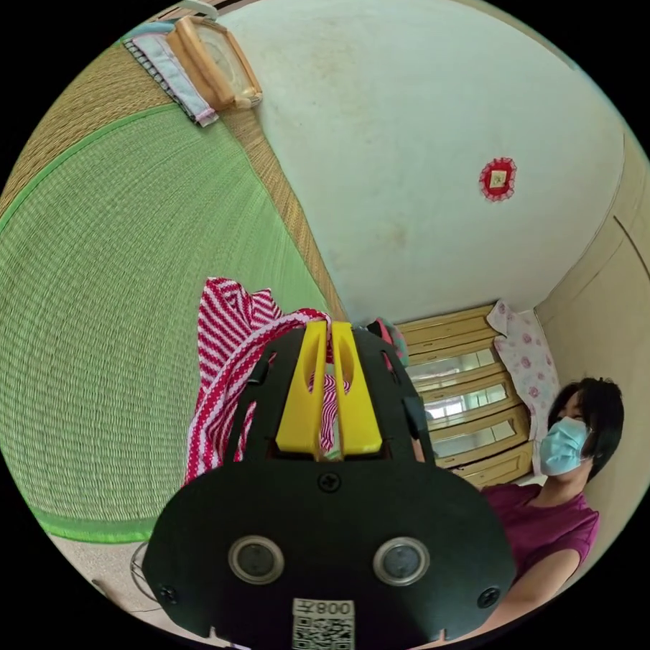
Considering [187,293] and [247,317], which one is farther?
[247,317]

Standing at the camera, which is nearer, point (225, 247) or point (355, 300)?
point (225, 247)

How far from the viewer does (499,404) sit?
165.5cm

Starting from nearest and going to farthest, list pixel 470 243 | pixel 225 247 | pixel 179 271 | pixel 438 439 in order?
pixel 179 271 → pixel 225 247 → pixel 470 243 → pixel 438 439

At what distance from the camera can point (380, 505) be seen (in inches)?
1.55

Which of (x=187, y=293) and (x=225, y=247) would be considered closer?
(x=187, y=293)

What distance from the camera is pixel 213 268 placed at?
1.182ft

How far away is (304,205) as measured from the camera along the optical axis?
104.0 cm

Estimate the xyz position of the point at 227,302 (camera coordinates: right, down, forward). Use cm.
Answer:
(-19.0, -4.4, 36.5)

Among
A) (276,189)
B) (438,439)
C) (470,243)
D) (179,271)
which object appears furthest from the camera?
(438,439)

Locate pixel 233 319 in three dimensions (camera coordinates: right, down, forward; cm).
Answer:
(-18.0, -1.1, 37.5)

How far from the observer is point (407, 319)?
7.916 feet

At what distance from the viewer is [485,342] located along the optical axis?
1.967 m

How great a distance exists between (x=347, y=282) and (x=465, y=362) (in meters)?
1.705

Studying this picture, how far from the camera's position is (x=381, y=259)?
1477 millimetres

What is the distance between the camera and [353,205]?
3.465ft

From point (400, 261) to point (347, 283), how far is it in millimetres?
481

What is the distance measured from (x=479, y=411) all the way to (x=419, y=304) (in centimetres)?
143.8

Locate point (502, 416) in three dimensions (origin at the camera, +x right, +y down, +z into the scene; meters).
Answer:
(2.005, 1.017, 1.580)

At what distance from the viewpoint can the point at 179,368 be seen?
0.812 feet

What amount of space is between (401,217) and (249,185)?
97.9 cm

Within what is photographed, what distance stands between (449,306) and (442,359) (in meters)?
0.655

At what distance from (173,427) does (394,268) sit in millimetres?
1684
